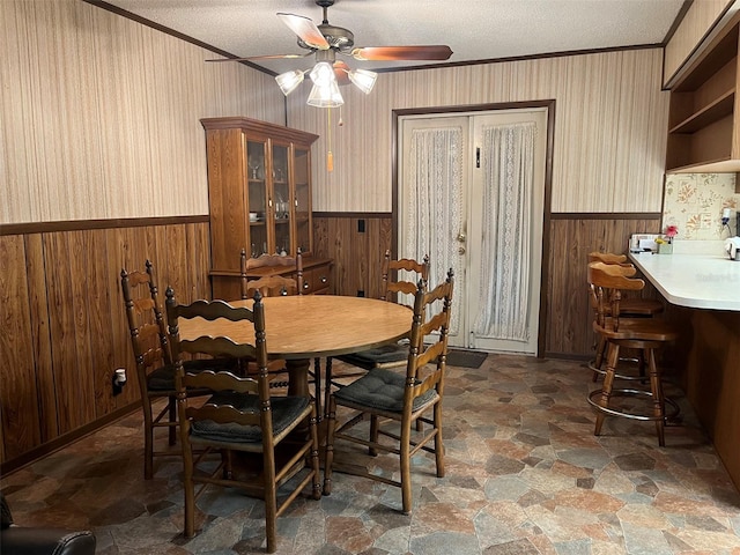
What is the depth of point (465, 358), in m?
4.730
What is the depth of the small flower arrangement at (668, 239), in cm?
417.6
